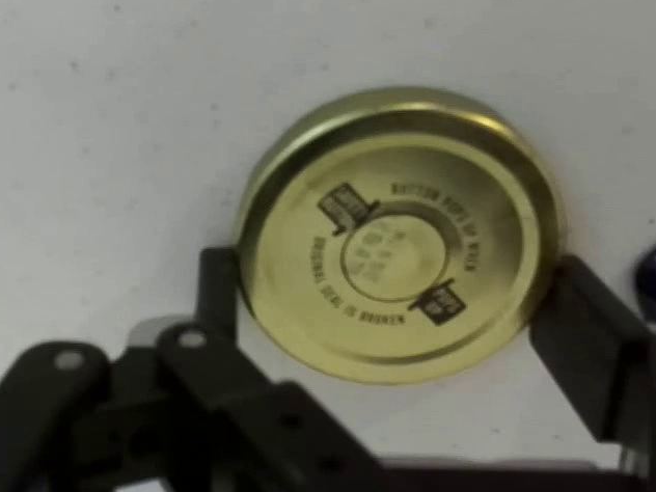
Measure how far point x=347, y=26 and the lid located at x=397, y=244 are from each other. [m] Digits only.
0.044

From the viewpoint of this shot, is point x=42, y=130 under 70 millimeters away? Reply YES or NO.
NO.

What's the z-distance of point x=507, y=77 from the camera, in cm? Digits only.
14.6

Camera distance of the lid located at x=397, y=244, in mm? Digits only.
155

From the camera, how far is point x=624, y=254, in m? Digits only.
0.169

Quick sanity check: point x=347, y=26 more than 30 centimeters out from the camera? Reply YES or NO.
NO.

